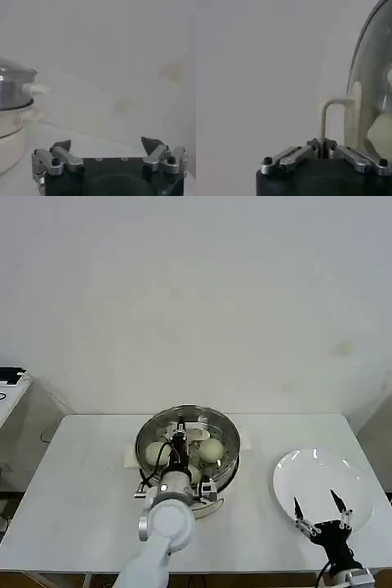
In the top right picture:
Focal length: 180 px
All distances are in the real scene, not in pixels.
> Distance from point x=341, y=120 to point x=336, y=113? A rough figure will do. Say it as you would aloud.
twenty-four millimetres
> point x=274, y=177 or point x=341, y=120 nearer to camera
point x=274, y=177
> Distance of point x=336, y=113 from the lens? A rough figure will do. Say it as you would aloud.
five hundred six millimetres
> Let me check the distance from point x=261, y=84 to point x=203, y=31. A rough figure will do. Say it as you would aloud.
two hundred eleven millimetres
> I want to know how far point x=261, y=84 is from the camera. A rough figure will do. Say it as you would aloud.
five hundred twenty-five millimetres
